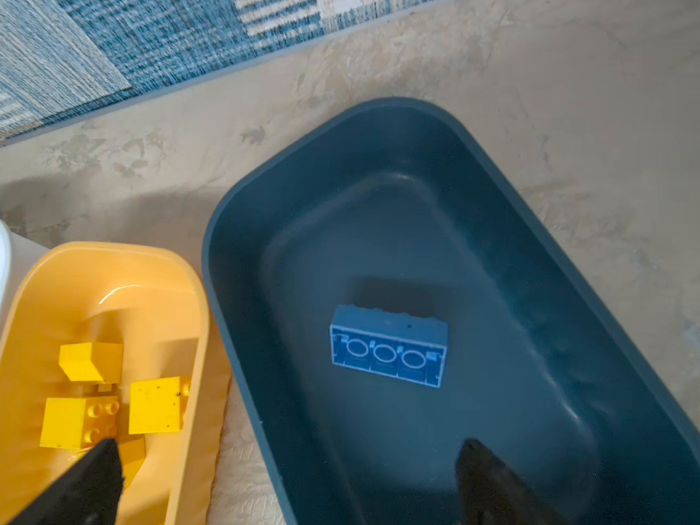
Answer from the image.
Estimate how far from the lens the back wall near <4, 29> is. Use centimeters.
27.6 cm
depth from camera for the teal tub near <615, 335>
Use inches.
6.6 in
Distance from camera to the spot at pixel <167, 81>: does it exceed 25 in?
no
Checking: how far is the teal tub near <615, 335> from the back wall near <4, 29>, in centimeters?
48.4 cm
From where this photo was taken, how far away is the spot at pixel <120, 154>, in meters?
0.321 m
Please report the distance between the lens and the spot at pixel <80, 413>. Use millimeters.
227 mm
